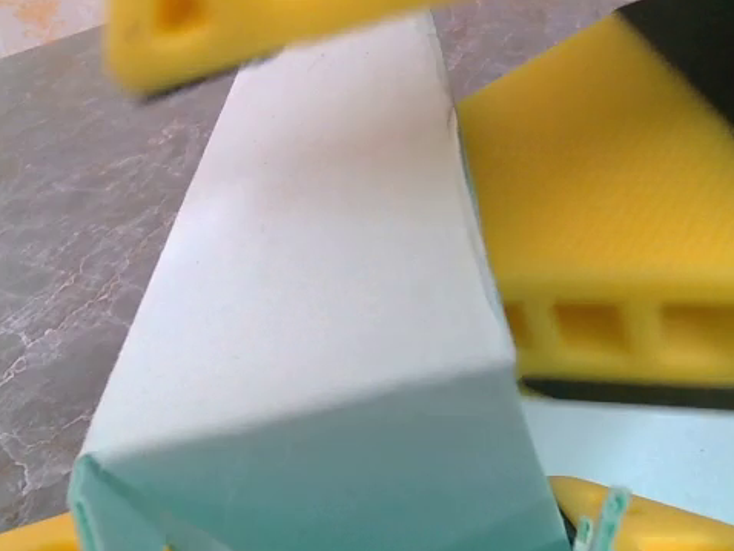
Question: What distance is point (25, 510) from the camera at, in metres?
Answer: 0.162m

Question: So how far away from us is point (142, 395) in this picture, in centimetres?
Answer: 5.6cm

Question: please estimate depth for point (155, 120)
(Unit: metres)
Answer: 0.346m

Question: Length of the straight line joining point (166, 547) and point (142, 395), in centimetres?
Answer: 1.9cm

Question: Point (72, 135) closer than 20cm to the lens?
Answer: no

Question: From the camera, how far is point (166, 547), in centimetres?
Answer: 6.4cm

